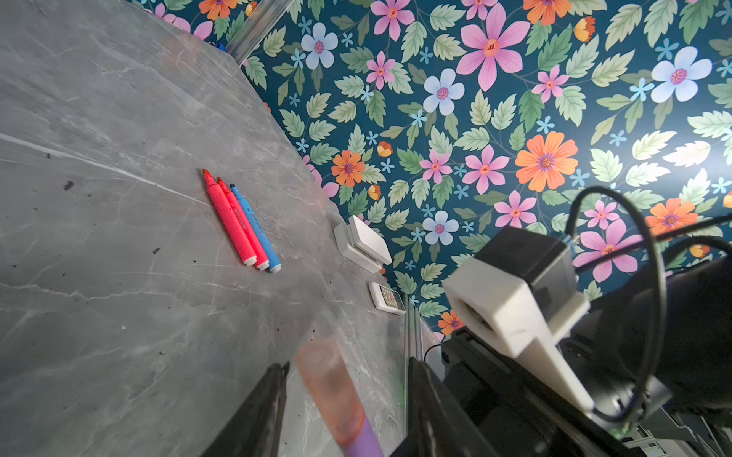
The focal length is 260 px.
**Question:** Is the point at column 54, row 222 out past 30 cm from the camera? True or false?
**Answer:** false

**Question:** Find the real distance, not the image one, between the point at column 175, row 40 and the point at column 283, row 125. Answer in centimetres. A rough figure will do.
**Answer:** 27 cm

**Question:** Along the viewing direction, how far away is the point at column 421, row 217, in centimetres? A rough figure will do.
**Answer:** 66 cm

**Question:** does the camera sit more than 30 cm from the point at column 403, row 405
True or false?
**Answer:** true

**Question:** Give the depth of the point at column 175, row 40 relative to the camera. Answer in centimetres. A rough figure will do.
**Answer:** 42 cm

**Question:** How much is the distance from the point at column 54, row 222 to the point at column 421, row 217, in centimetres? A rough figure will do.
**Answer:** 63 cm

